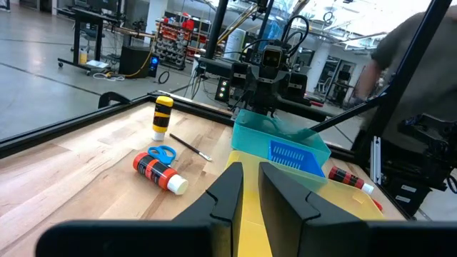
Advance the TCP 50 centimetres along its approach direction: would it remain short of the yellow tray located at [348, 197]? (yes/no) -> No
Would the jaws have to travel up or down in the wrist-cam image to be aimed directly at the yellow tray located at [348, 197]? Use a full sentence. -> For the jaws to point directly at the yellow tray located at [348, 197], the camera frame direction is down.
how far left-right is the yellow tray located at [348, 197] relative to the hand
Use a full sentence. -> Centering the tool tip on the yellow tray located at [348, 197] calls for a sideways translation of 20.2 centimetres to the right.
